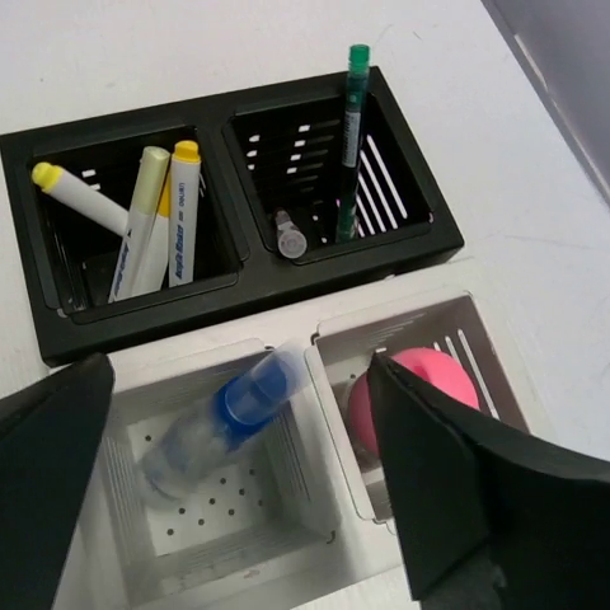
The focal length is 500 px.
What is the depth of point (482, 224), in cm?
38.6
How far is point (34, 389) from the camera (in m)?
0.11
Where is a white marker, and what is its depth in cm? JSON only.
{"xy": [69, 189], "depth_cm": 22.4}
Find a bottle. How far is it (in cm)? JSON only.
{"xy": [206, 437], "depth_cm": 21.0}
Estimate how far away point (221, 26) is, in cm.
42.0
